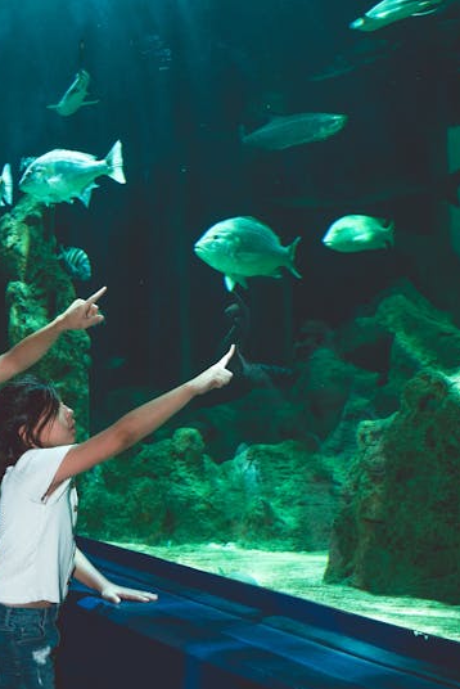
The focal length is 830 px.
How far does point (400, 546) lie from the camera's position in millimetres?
4997

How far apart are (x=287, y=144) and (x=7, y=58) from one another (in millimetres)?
5467

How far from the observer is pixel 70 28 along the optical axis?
479 inches

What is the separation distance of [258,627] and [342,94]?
13.5 meters

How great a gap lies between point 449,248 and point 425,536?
8.75 m

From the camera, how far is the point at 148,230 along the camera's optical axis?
570 inches

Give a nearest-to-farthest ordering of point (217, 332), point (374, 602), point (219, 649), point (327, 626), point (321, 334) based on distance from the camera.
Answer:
point (219, 649) < point (327, 626) < point (374, 602) < point (321, 334) < point (217, 332)

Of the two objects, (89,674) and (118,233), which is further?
(118,233)

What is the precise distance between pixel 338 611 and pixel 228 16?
11238 millimetres

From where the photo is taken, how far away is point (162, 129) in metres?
14.5

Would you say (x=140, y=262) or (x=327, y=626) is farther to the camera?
(x=140, y=262)

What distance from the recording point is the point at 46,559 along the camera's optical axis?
2.36m

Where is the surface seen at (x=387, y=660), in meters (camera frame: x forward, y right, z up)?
(2.14, 0.39, -0.77)

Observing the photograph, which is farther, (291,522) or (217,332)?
(217,332)

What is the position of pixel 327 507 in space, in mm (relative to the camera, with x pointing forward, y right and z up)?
(8189, 928, -1539)

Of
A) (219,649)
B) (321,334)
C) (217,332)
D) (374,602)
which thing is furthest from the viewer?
(217,332)

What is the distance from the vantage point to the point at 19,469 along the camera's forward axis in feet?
7.91

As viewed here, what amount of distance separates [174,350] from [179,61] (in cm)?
485

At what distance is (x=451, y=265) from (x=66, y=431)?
11284 millimetres

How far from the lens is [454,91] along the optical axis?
13.5 metres

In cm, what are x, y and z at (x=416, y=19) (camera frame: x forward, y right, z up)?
(1250, 289, 501)

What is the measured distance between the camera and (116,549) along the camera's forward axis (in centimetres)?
365

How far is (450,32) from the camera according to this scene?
42.0ft
